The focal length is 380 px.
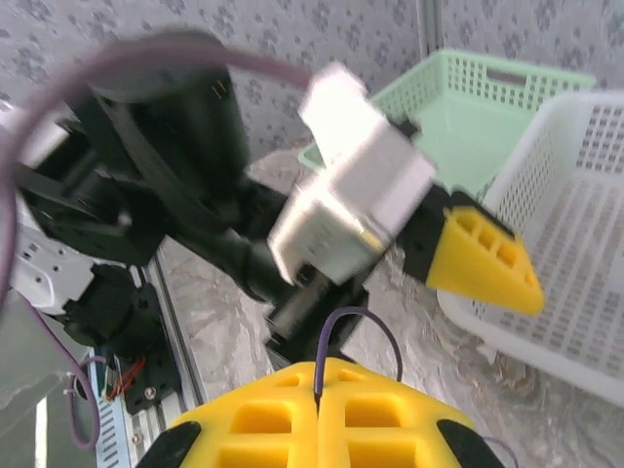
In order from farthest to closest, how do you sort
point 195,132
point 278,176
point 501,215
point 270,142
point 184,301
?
point 270,142
point 278,176
point 184,301
point 501,215
point 195,132

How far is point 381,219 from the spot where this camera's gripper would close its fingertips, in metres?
0.046

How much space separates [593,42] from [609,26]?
0.098ft

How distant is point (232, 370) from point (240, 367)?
1.1 cm

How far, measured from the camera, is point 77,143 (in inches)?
9.04

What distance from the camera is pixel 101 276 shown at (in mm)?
429

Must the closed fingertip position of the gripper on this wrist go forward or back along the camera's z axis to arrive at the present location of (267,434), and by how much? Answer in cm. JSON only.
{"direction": "back", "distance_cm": 3.3}

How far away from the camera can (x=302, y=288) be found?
16.7cm

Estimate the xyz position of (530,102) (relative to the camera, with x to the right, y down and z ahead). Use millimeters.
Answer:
(331, -200, 573)

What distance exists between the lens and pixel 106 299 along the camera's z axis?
1.417 ft

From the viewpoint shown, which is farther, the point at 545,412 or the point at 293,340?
the point at 545,412

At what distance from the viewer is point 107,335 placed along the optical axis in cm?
44.1

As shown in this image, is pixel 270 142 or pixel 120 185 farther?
pixel 270 142

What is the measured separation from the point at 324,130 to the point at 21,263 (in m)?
0.369

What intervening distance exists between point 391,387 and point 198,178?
131mm

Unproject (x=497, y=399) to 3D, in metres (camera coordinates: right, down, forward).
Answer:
(0.178, 0.159, 0.364)

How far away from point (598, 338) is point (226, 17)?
2.235ft

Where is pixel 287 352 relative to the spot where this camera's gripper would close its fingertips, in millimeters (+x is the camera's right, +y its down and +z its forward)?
(-13, 16, 74)

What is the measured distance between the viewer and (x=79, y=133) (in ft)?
0.760

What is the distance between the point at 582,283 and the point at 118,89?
459mm

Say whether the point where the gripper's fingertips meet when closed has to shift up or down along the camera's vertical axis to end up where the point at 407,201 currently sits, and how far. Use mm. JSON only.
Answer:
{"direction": "up", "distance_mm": 45}

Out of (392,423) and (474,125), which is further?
(474,125)

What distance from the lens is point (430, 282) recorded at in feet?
0.727

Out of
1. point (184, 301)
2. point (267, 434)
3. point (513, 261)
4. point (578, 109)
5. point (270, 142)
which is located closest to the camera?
point (267, 434)

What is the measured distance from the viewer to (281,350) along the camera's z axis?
0.167 meters

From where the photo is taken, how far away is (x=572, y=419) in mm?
337

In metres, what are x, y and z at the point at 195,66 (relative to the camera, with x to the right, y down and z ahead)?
(-0.047, -0.067, 0.152)
